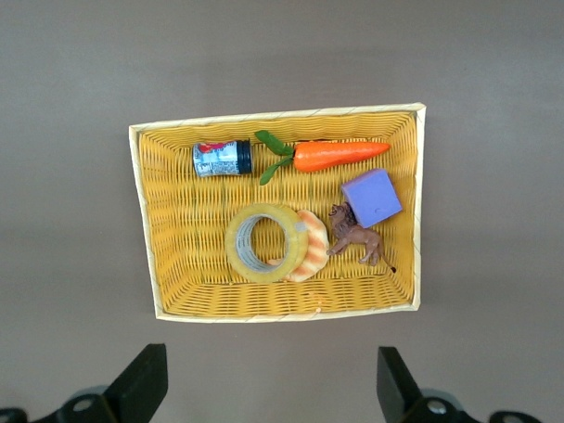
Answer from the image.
If a plan requires the tape to be left of the gripper in the camera view, is that requirement met? yes
To make space for a caption beside the purple cube at 369,194, away from the tape, should the image be padded on the right or left edge? right
Scanning upward from the bottom edge of the image, which of the carrot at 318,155 or the tape do you hit last? the carrot
Reading the image from its top edge downward, does the carrot come before the tape? yes
